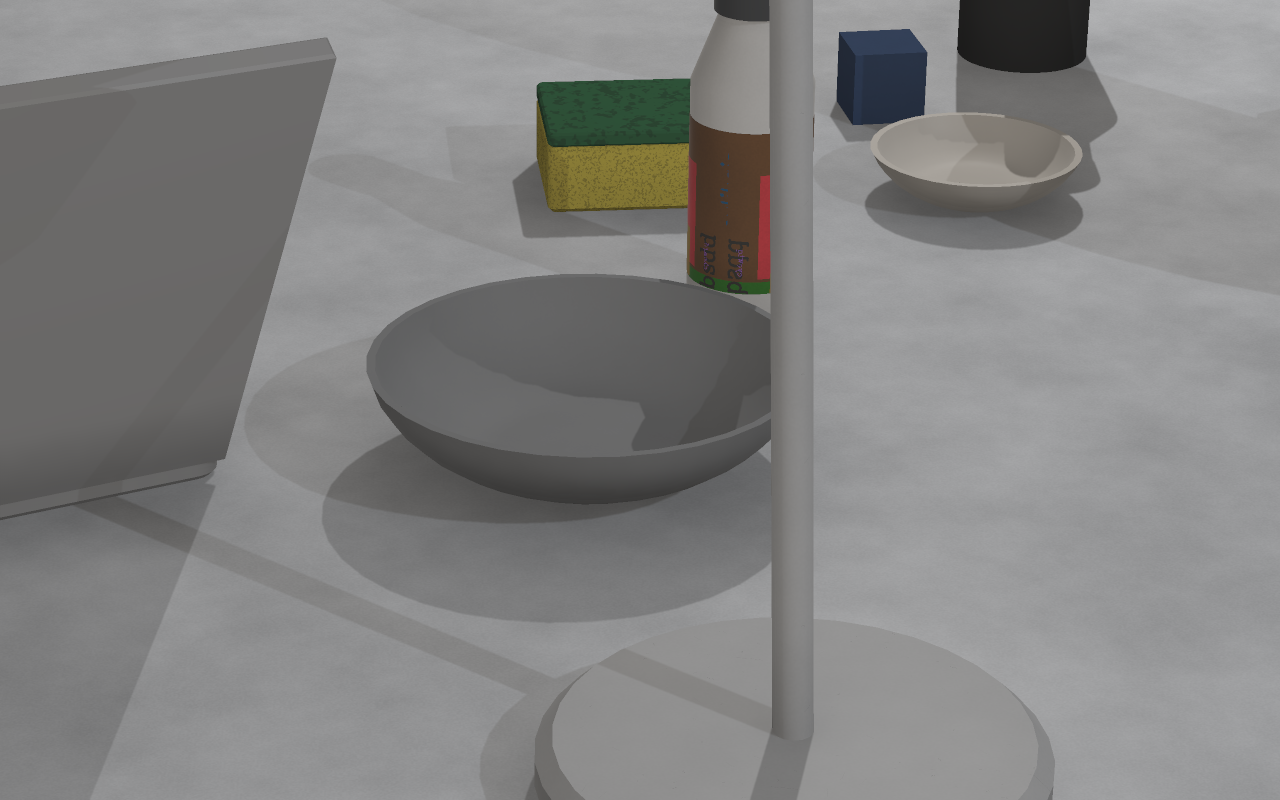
### open gripper how much for the cube @ (881, 76)? Use a full sentence.
To fit around the cube @ (881, 76), the fingers should spread 0.04 meters.

### Which is the far one, the cube @ (881, 76) or the bowl @ (579, 385)? Use a full sentence.
For the cube @ (881, 76) versus the bowl @ (579, 385), the deeper object is the cube.

